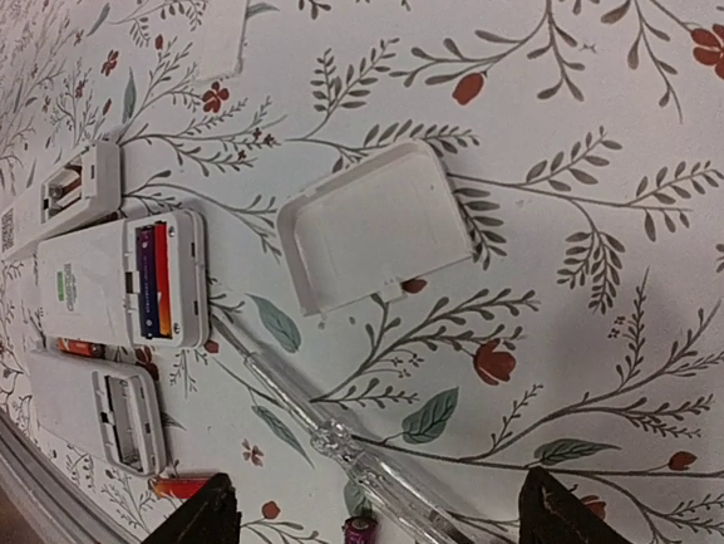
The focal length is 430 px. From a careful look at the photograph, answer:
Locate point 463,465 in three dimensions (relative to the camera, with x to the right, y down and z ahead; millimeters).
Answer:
(31, 59, 119)

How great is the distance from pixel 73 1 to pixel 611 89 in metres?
0.356

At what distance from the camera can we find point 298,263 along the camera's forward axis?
0.447ft

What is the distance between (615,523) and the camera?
98 millimetres

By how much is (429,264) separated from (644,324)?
6.3 cm

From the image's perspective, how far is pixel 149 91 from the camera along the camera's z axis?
0.178 meters

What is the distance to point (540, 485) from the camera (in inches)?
3.14

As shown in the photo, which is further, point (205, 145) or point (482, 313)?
point (205, 145)

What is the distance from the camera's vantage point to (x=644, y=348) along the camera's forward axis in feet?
0.317

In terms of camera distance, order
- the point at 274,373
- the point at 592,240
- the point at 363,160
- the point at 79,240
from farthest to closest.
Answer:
1. the point at 79,240
2. the point at 274,373
3. the point at 363,160
4. the point at 592,240

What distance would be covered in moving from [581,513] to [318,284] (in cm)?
9.9

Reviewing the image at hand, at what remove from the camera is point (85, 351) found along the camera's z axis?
0.623 ft

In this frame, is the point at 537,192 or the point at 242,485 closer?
the point at 537,192

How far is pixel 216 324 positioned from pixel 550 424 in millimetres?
119

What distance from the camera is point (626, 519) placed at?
9.6 cm

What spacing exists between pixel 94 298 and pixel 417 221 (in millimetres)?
149

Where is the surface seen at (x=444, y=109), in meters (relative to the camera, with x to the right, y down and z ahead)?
(0.024, -0.048, 0.119)

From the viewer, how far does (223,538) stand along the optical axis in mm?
83

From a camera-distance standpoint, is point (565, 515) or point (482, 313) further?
point (482, 313)

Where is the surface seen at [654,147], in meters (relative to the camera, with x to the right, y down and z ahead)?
(0.079, -0.034, 0.094)

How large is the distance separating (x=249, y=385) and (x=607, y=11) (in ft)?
0.572

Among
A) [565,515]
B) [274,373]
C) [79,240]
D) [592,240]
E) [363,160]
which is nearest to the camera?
[565,515]

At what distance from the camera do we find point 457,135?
0.118m
